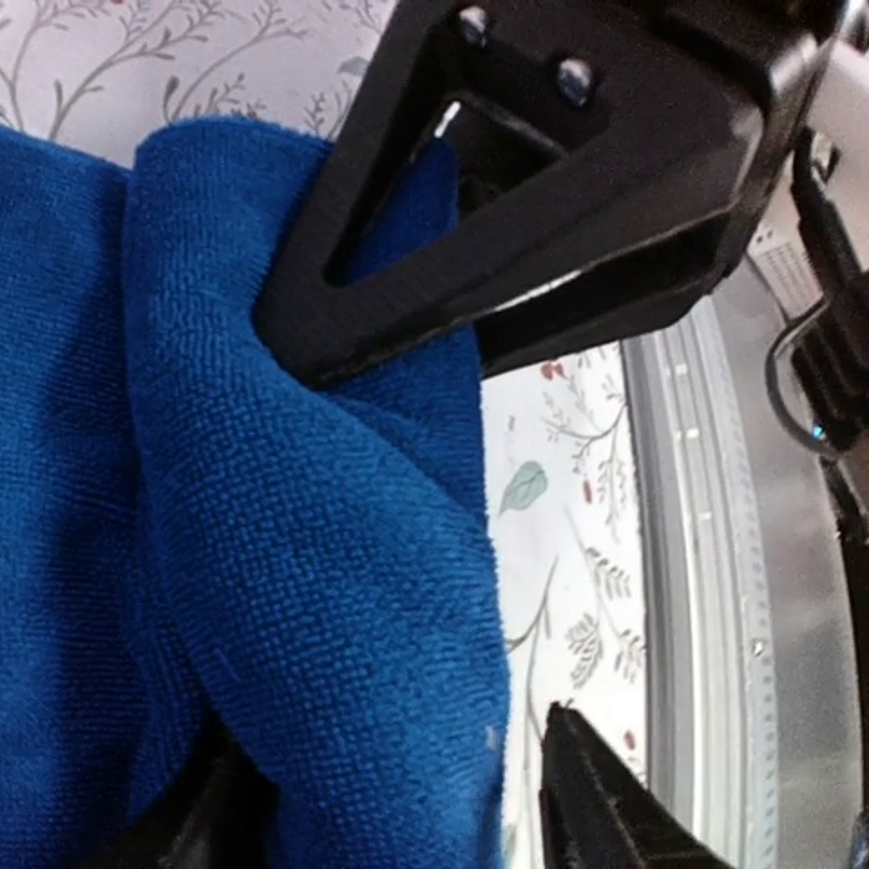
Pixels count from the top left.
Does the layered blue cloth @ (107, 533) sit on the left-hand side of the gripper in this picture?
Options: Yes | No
Yes
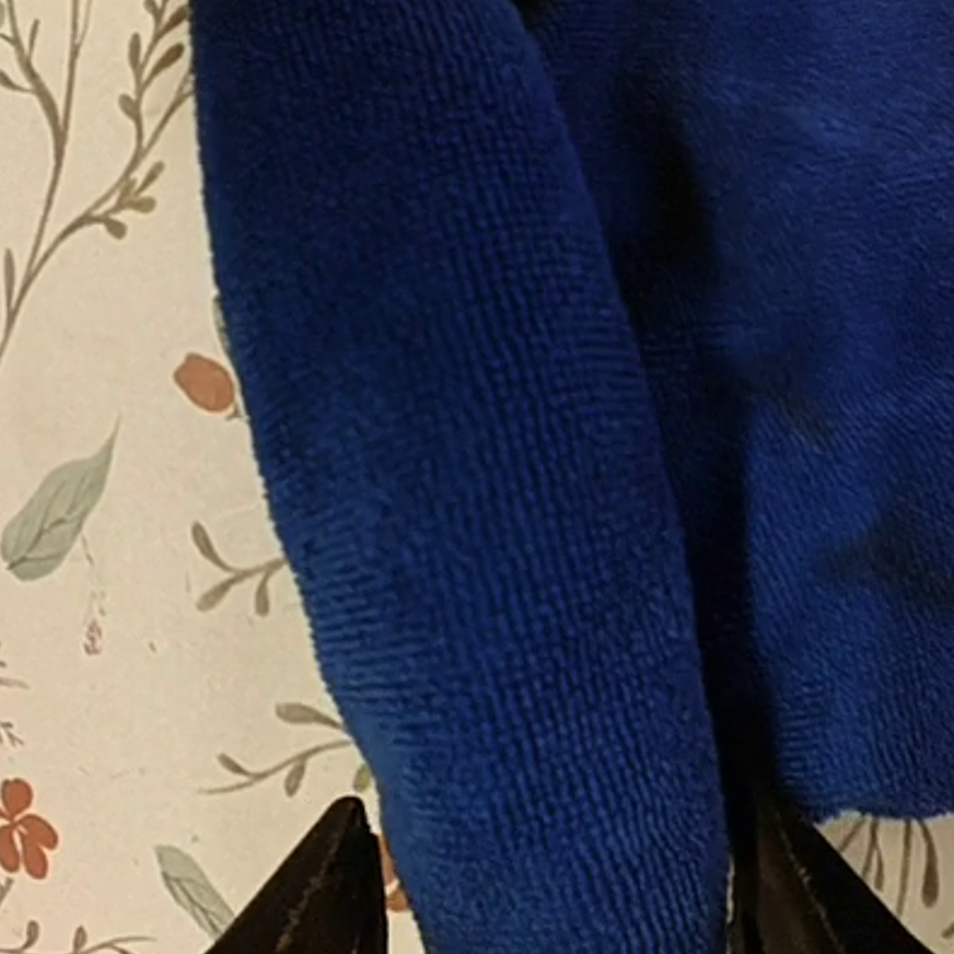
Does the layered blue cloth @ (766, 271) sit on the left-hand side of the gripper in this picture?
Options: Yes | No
No
